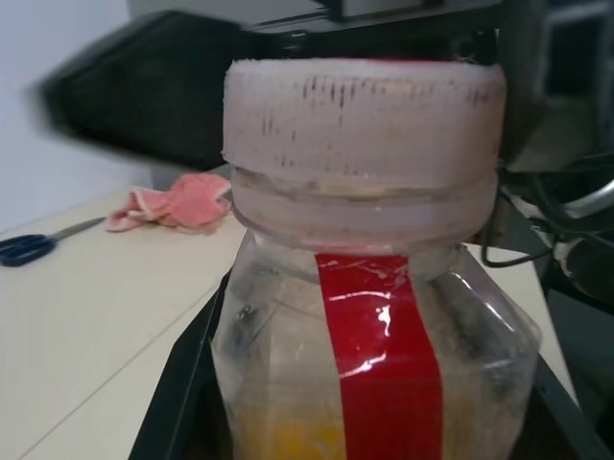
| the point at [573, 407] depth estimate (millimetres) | 61 |
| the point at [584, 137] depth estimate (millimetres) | 64 |
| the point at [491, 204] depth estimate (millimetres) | 67 |
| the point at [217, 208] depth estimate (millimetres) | 599 |
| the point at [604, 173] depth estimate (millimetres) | 216 |
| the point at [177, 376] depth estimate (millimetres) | 62 |
